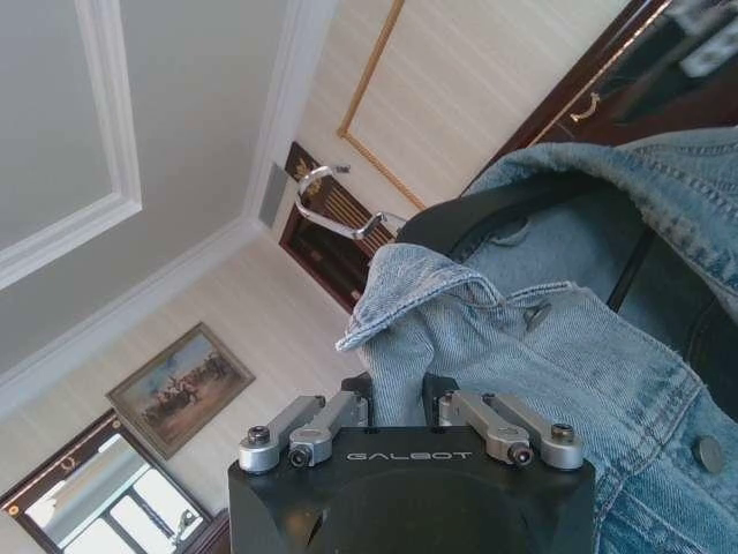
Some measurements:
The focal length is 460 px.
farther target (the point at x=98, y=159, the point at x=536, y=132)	the point at x=98, y=159
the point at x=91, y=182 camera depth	2.41 metres
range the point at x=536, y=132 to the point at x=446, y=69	0.51 metres
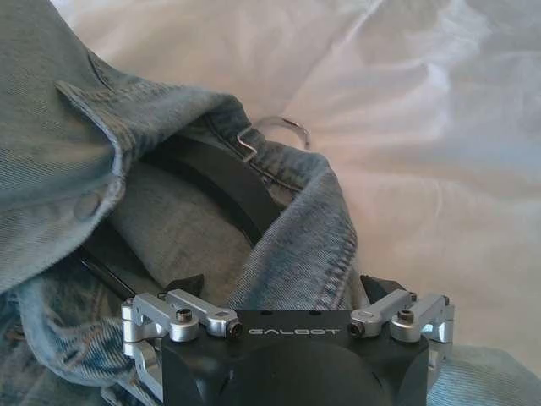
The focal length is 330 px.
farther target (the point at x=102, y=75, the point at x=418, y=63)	the point at x=418, y=63
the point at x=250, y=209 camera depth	0.27 metres
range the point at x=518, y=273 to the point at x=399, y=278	0.12 metres
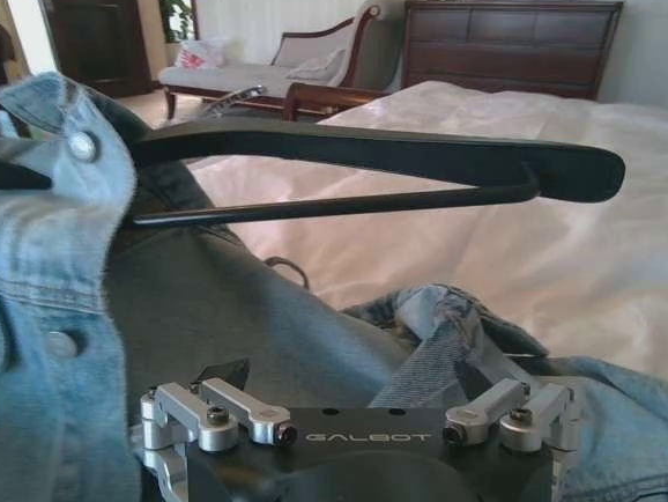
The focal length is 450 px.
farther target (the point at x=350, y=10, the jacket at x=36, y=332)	the point at x=350, y=10
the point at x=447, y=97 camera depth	1.26 metres
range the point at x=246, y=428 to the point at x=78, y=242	0.14 metres
